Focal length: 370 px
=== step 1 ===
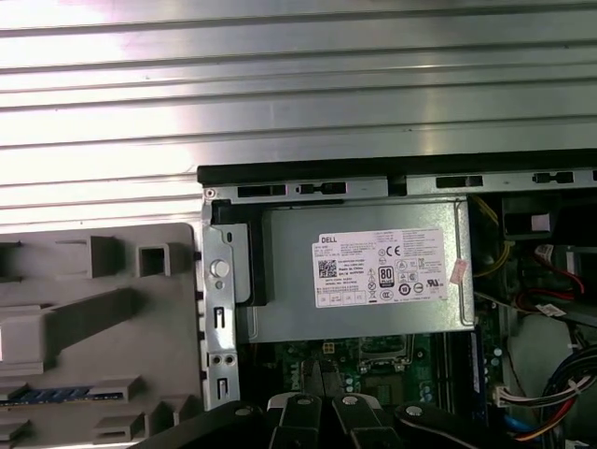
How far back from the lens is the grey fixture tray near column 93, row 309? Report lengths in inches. It's 11.7 inches away.
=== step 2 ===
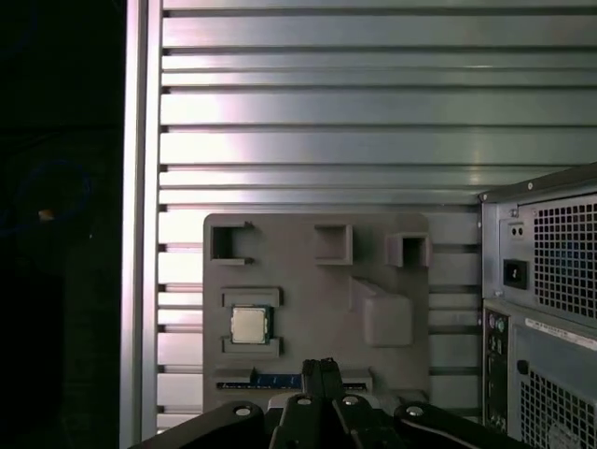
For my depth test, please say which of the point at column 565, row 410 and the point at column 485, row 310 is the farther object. The point at column 485, row 310, by depth.
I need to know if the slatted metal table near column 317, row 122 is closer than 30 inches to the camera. yes
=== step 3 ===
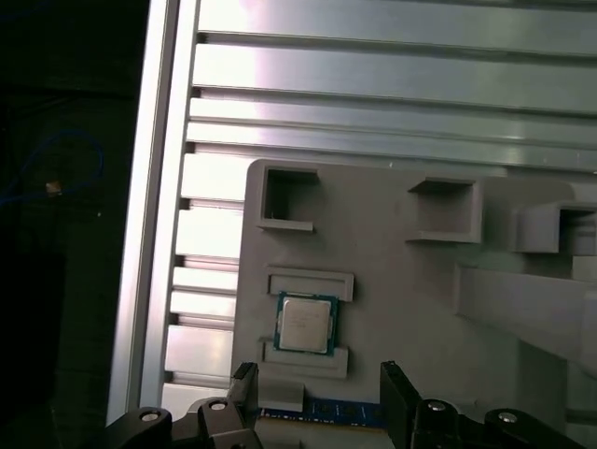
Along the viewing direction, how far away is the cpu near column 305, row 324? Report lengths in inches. Estimated at 9.1 inches.
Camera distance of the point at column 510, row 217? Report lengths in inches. Looks like 9.5 inches.
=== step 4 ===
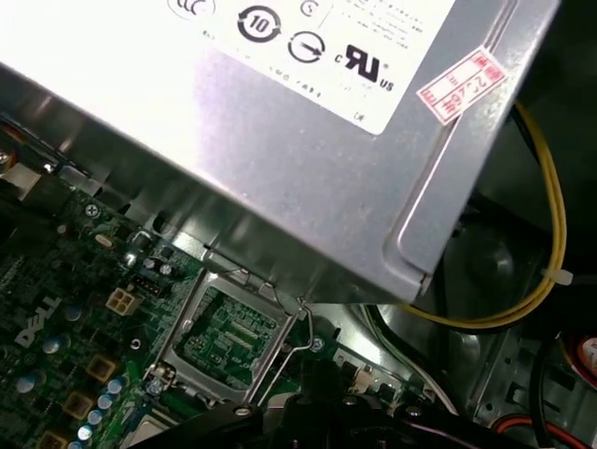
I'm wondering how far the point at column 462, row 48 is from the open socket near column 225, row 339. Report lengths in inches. About 6.3 inches apart.
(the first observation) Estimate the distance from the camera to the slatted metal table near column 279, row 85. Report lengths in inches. The slatted metal table near column 279, row 85 sits about 15.0 inches away.
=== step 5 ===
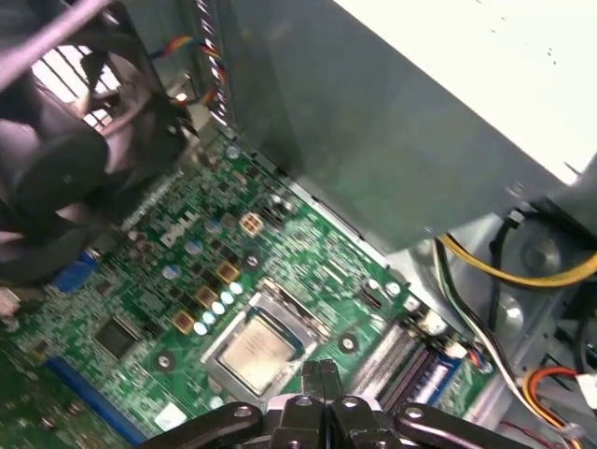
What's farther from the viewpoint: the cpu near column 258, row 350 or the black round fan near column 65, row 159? The cpu is the farther one.
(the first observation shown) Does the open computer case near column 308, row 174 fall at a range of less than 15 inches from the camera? yes
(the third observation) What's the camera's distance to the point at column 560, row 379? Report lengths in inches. Roughly 9.4 inches from the viewpoint.
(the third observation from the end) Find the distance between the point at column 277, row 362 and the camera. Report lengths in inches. Its depth is about 9.2 inches.
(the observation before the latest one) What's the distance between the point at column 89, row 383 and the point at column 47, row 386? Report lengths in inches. Best guess: 0.8 inches.
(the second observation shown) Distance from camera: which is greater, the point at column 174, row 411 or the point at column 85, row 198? The point at column 85, row 198 is the farther one.
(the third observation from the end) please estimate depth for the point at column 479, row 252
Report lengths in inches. I'd estimate 9.5 inches.
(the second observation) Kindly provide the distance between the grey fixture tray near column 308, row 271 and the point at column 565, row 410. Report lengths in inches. 8.6 inches
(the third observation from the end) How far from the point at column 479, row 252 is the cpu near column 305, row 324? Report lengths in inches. Roughly 4.9 inches in a straight line.
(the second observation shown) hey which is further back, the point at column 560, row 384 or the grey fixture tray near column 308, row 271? The grey fixture tray near column 308, row 271 sits farther back.
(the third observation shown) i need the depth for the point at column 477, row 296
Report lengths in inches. Somewhere near 8.3 inches.
